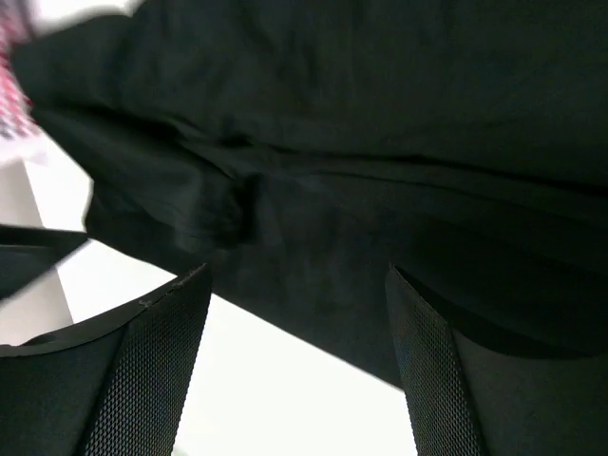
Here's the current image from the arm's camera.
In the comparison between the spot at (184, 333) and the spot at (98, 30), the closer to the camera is the spot at (184, 333).
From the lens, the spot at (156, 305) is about 4 inches away.
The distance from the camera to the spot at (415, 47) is 5 inches.
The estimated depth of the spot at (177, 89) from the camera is 9 inches.
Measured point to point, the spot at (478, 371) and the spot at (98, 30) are 12 inches apart.
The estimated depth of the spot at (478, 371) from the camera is 3 inches.
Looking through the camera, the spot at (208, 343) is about 12 inches away.
